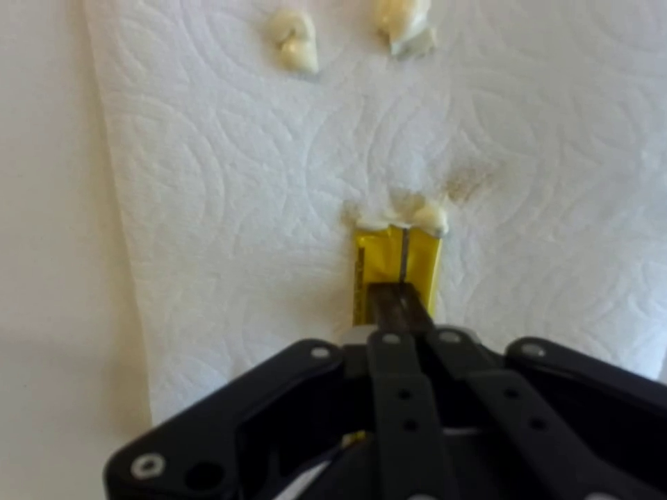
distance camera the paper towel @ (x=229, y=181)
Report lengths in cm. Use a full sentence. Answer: The distance from the camera to the paper towel @ (x=229, y=181) is 15.9 centimetres.
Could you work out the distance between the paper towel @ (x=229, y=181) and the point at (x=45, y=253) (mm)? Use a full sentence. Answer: The point at (x=45, y=253) lies at a distance from the paper towel @ (x=229, y=181) of about 69 millimetres.
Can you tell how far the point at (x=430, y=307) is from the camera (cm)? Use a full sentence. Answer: Seen from the camera, the point at (x=430, y=307) lies at a depth of 17.0 centimetres.
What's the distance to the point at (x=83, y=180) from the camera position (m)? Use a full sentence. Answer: Along the camera's viewing axis, the point at (x=83, y=180) is 0.160 metres out.
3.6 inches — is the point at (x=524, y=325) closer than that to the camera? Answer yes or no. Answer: No
